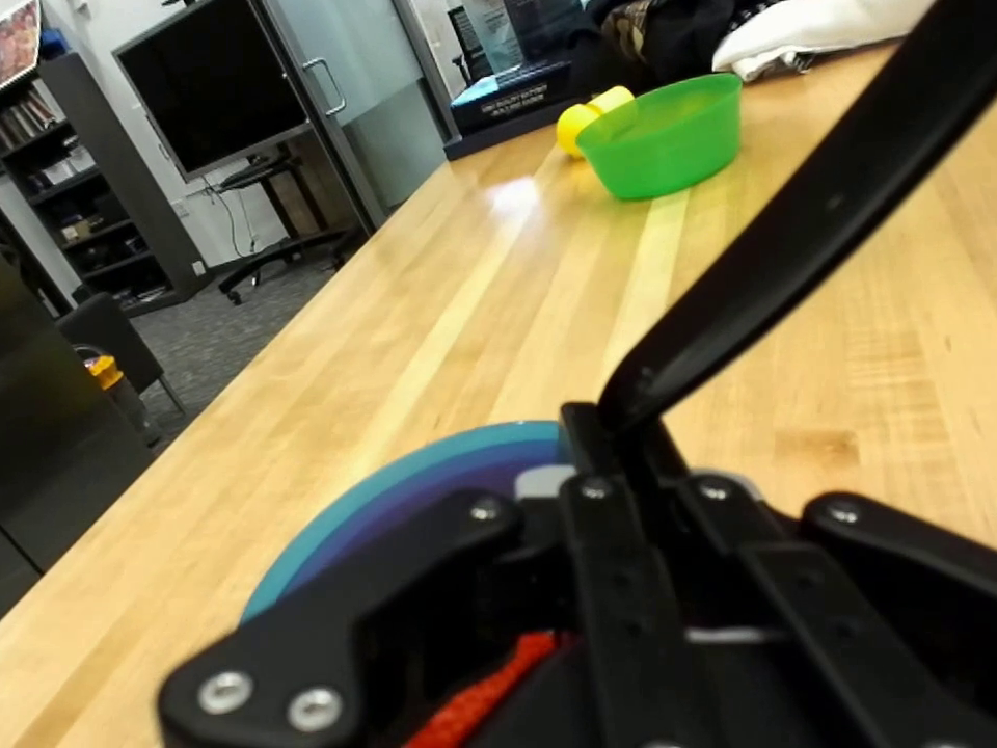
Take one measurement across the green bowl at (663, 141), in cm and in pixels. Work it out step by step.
True size ≈ 10.2 cm
Edge pixels: (594, 169), (739, 111)
Apparent size = √((739 − 594)² + (169 − 111)²) = 156 px
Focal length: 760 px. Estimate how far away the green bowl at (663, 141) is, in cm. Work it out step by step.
Distance from the camera = focal length × true size / apparent size = 760 × 10.2 / 156 = 49.7 cm
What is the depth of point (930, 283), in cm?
31.9
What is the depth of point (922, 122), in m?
0.088
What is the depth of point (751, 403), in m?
0.301
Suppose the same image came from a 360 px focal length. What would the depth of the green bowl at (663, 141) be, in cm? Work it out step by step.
Distance from the camera = focal length × true size / apparent size = 360 × 10.2 / 156 = 23.5 cm
